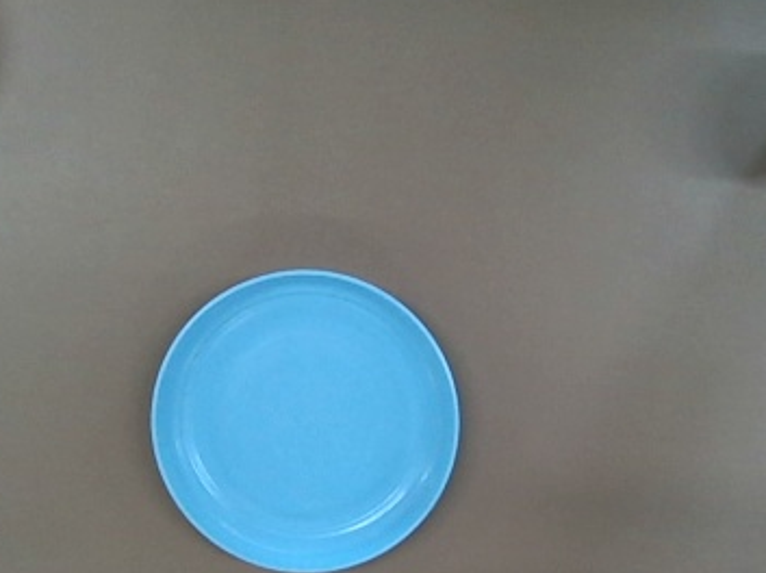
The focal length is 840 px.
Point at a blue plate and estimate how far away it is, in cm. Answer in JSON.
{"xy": [302, 404], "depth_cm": 56.1}
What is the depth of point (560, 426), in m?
0.566
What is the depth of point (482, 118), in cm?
53.6
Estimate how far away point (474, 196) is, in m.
0.543
